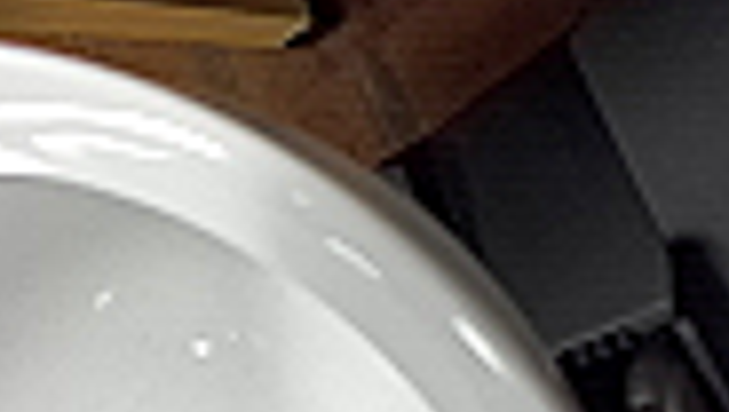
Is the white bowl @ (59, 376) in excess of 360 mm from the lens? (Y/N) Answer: N
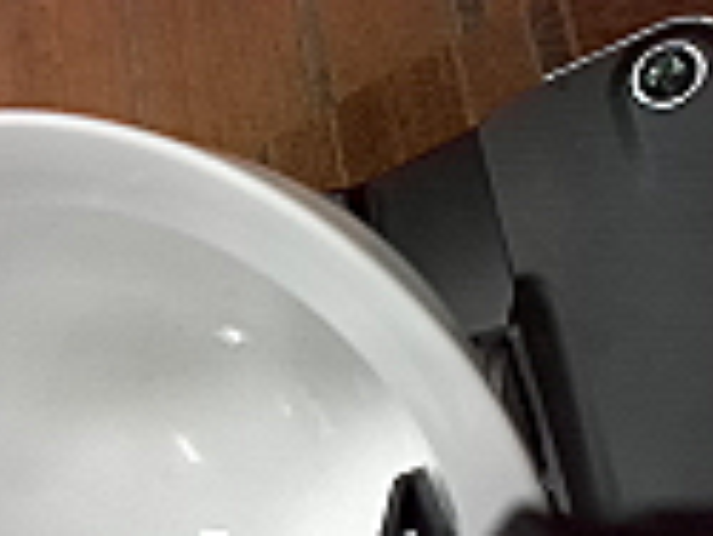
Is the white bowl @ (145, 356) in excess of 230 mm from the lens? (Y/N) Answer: N
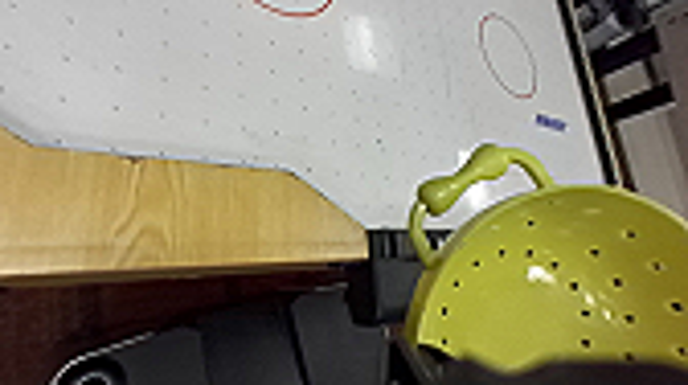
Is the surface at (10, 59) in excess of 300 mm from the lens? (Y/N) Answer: N
